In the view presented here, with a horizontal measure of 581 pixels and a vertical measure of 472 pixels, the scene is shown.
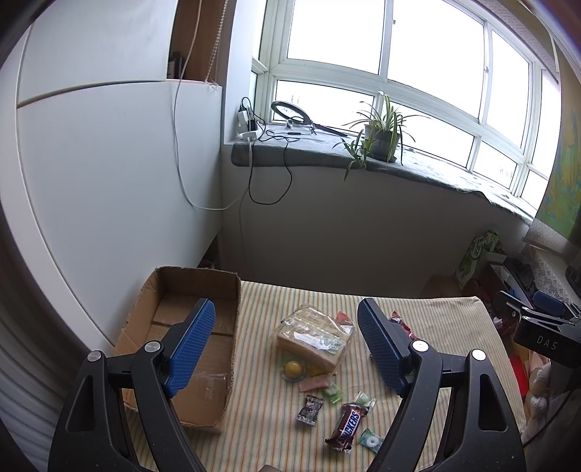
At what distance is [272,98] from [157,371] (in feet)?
4.731

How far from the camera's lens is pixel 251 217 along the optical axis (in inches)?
30.67

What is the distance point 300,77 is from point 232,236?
1.041 metres

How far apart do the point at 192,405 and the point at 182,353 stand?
0.797ft

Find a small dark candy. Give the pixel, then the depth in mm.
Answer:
[309, 408], 241 mm

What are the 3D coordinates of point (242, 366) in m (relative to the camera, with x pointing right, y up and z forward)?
(-0.067, -0.189, 0.290)

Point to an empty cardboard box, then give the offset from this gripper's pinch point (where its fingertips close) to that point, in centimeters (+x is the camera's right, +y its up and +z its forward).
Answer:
(213, 360), offset (-11.0, -14.5, 15.5)

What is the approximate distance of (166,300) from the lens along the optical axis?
1.184ft

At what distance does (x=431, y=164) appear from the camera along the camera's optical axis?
922mm

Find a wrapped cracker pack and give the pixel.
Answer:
(313,335)

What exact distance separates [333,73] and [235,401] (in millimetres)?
1511

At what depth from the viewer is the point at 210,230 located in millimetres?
710

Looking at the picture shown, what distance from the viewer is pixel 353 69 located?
1018 mm

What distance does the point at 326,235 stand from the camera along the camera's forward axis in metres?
0.792

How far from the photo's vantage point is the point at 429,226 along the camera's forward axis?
73.3 cm

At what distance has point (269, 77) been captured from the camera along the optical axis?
1081mm

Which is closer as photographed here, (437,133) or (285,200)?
(285,200)

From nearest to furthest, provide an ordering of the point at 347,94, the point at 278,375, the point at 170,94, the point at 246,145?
the point at 278,375 < the point at 170,94 < the point at 246,145 < the point at 347,94

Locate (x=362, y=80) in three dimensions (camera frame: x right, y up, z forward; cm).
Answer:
(46.8, 98.0, 104.7)

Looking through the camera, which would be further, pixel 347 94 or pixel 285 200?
pixel 347 94
